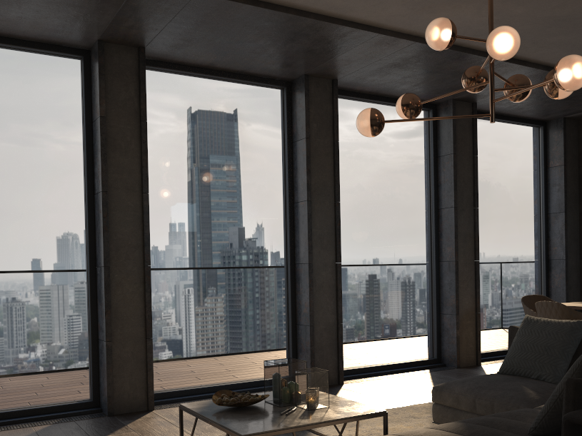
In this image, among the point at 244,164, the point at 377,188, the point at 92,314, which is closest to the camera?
the point at 92,314

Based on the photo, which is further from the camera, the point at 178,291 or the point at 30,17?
the point at 178,291

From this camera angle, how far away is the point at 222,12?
186 inches

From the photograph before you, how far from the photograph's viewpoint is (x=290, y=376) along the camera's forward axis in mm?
3766

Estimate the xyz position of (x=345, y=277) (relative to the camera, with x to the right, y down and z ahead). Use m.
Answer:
(0.58, 0.63, 6.58)

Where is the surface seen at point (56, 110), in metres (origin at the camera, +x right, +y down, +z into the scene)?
(-1.91, -0.87, 5.30)

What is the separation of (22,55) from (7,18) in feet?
1.47

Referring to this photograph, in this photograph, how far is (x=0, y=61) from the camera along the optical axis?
16.8 ft

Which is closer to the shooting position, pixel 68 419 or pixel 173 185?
pixel 68 419

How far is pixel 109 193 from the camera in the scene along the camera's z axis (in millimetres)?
5182

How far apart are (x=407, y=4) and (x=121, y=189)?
2.63m

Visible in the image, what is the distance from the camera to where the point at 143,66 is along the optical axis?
5.39 meters

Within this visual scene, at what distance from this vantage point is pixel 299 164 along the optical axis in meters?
6.21

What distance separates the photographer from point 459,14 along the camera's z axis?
4918mm

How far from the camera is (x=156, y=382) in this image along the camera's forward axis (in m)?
5.49

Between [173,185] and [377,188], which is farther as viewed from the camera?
[377,188]

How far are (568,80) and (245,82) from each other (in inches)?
134

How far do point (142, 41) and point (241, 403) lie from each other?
3.13 m

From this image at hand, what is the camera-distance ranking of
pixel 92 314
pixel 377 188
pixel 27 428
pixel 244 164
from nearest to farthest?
pixel 27 428 < pixel 92 314 < pixel 244 164 < pixel 377 188

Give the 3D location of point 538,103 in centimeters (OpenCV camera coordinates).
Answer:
(286, -132, 735)

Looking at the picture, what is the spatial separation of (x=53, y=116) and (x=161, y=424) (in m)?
2.62

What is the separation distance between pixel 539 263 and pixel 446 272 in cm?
180

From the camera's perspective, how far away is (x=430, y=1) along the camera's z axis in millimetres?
4683
